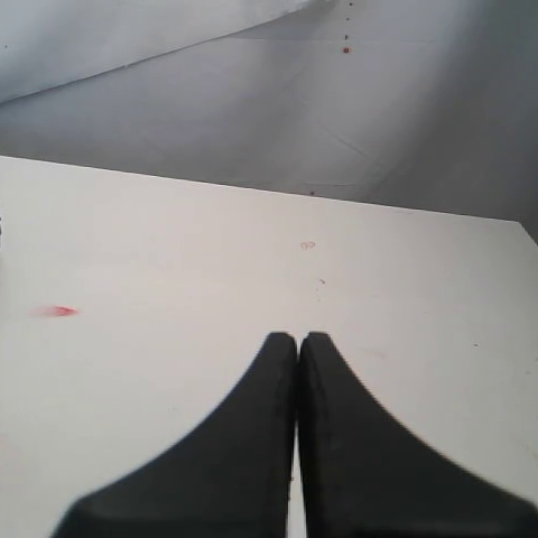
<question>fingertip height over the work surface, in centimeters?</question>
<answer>about 20 cm</answer>
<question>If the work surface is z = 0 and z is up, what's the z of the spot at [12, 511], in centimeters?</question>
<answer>about 0 cm</answer>
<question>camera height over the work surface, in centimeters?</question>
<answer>about 28 cm</answer>
